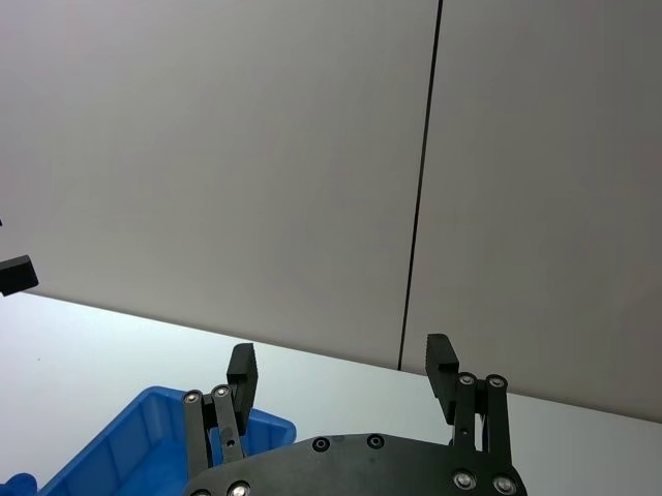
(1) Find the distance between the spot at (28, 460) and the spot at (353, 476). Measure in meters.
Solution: 0.516 meters
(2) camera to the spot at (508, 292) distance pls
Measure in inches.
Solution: 19.9 inches
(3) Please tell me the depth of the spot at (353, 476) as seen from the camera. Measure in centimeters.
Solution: 9.5 centimeters
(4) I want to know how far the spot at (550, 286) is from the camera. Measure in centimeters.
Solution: 48.6 centimeters
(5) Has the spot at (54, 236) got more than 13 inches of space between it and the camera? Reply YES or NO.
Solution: YES
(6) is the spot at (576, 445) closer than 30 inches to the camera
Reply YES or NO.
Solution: YES
